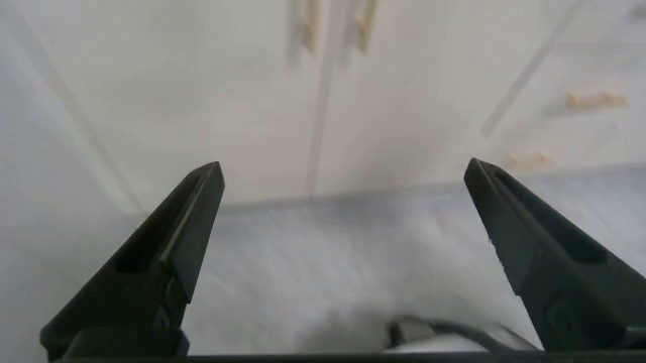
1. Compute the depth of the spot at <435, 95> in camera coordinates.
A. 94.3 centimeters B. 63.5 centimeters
B
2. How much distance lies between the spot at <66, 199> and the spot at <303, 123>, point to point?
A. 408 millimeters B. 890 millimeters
A
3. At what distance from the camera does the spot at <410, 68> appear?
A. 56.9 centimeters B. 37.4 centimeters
A
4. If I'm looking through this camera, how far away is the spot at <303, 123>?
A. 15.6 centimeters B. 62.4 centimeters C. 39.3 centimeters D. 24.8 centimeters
B
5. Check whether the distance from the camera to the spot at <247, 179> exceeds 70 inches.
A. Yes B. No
B
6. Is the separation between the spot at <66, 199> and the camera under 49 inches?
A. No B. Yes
B
